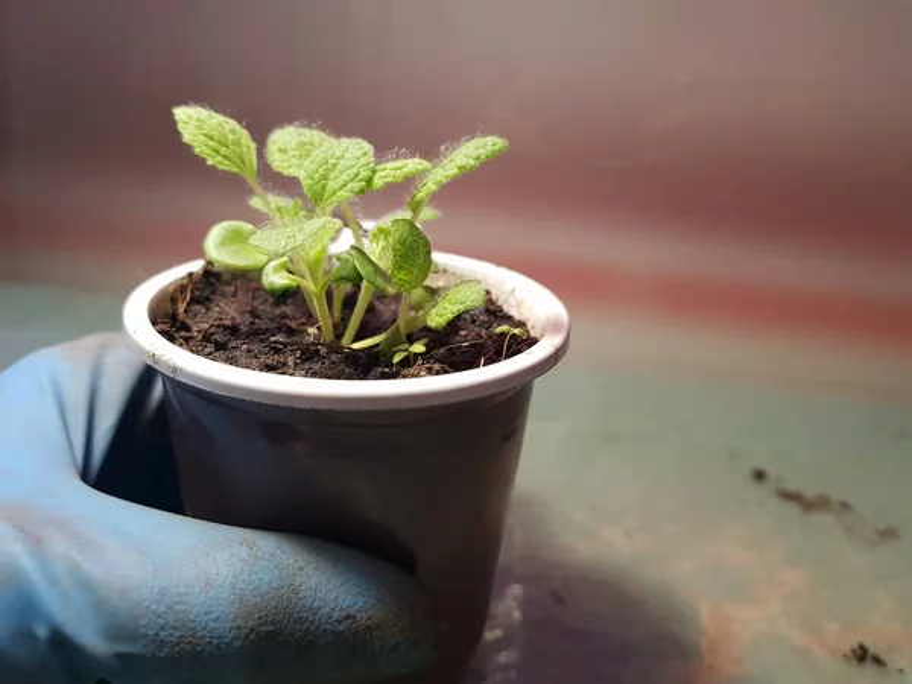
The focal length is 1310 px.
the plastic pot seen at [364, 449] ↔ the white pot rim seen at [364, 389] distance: 12 millimeters
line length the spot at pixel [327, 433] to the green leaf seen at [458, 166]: 49 millimeters
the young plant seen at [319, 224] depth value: 203 millimeters
